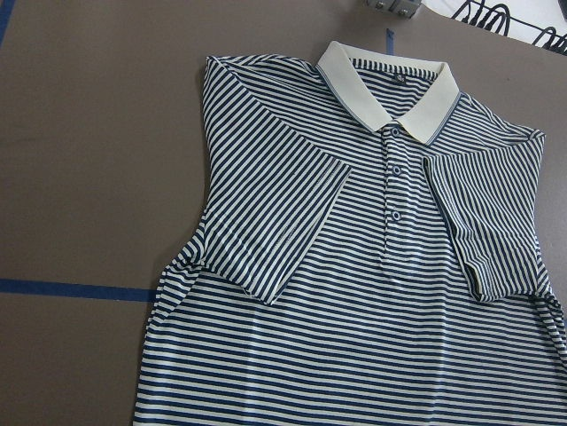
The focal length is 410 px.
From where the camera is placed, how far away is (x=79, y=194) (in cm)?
33.7

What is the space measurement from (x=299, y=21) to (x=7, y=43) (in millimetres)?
296

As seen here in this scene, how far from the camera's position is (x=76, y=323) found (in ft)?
1.01

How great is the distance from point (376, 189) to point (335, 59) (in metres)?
0.15

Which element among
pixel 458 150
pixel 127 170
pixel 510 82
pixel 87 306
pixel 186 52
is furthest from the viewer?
pixel 510 82

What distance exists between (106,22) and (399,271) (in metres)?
0.37

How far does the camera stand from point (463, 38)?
55.7 cm

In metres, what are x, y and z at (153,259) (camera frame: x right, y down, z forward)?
(-0.107, 0.036, 0.340)

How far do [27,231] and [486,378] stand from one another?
42.7cm

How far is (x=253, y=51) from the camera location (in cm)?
44.3

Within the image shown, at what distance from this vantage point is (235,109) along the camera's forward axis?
0.40 m

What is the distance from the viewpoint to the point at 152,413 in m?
0.30

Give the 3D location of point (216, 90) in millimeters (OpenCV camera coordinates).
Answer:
(-66, -122, 402)

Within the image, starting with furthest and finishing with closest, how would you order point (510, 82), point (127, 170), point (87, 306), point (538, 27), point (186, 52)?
1. point (538, 27)
2. point (510, 82)
3. point (186, 52)
4. point (127, 170)
5. point (87, 306)

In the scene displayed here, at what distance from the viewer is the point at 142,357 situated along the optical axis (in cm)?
31.4

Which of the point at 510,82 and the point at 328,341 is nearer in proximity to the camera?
the point at 328,341

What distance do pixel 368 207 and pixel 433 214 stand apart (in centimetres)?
7.9

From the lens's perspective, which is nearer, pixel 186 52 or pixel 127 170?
pixel 127 170

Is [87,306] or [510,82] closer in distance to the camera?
[87,306]

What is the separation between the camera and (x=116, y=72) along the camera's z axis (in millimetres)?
382

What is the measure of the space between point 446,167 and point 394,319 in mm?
189

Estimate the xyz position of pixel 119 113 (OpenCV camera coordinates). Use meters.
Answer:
(-0.148, -0.092, 0.370)

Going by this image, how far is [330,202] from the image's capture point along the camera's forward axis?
406 mm
